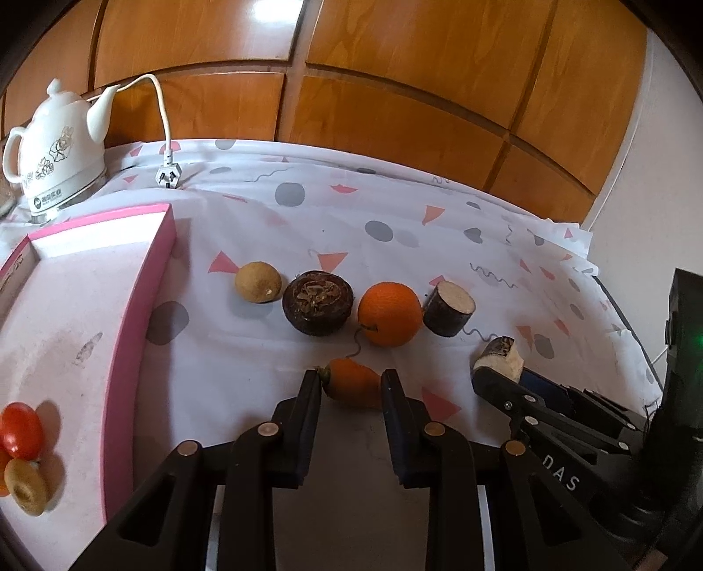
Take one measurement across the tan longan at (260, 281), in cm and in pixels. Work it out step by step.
True span ~ 2.6 cm
Endpoints: (249, 302), (270, 264)
Span in the image = sqrt((270 - 249)**2 + (302 - 264)**2) = 43 px
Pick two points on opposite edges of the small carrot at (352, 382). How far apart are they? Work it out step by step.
True span ~ 2.2 cm
Endpoints: (341, 404), (362, 364)
Span in the image = sqrt((362 - 341)**2 + (404 - 364)**2) = 45 px
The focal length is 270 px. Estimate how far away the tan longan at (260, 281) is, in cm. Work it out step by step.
Distance from the camera = focal length * true span / span in the image = 270 * 2.6 / 43 = 16.3 cm
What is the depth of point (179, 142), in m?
0.28
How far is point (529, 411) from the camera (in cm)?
10.3
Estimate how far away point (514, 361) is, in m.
0.15
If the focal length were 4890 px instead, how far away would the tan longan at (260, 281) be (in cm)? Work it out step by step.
Distance from the camera = focal length * true span / span in the image = 4890 * 2.6 / 43 = 295.7 cm
